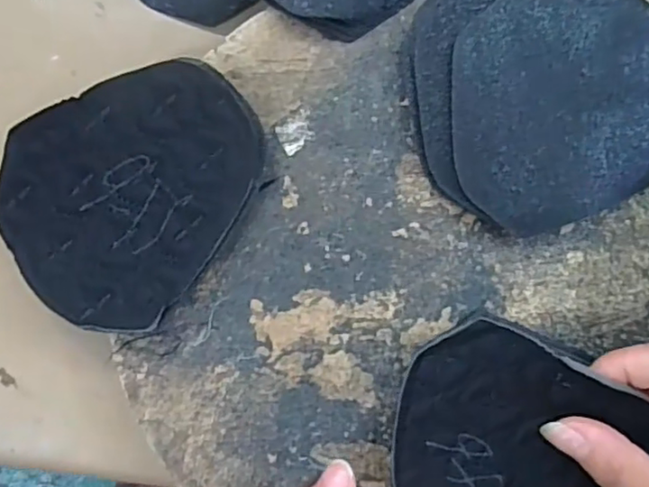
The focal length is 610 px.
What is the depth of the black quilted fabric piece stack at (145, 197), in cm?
23.7
